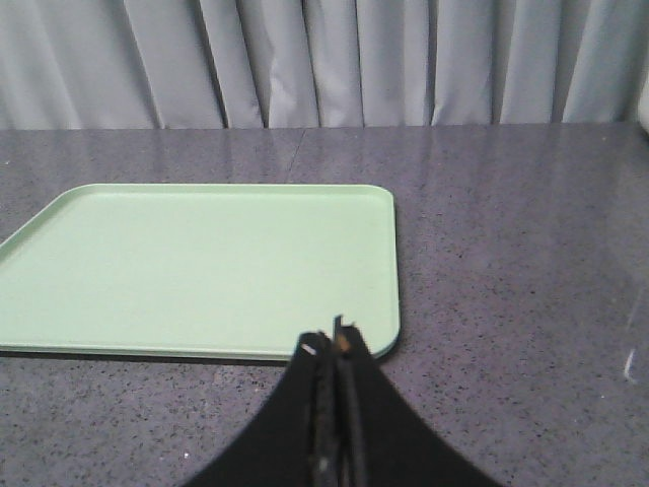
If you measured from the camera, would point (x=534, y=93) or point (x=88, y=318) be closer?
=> point (x=88, y=318)
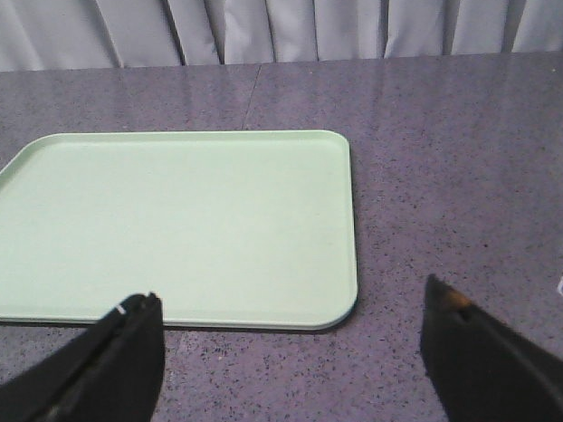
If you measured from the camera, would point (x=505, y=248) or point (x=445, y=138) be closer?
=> point (x=505, y=248)
